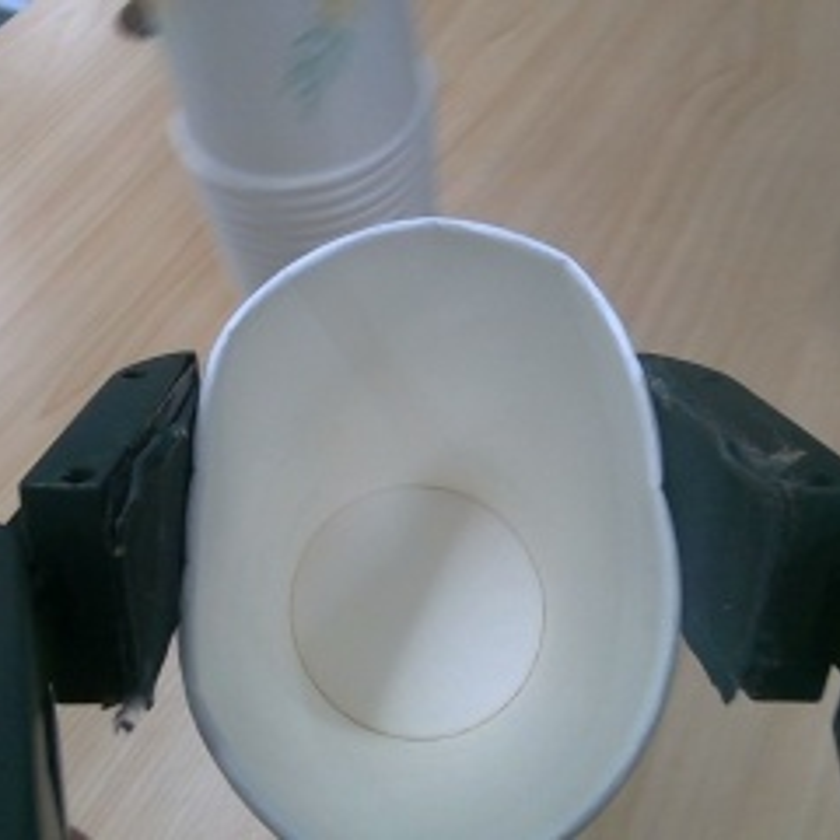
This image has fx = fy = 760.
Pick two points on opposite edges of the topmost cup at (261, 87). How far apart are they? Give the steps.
Physical span ≈ 6.0 cm
Edges: (176, 87), (418, 87)
Span in pixels = 418 − 176 = 242 px
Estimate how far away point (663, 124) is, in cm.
32.7
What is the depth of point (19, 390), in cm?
29.6
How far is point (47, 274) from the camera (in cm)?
32.5
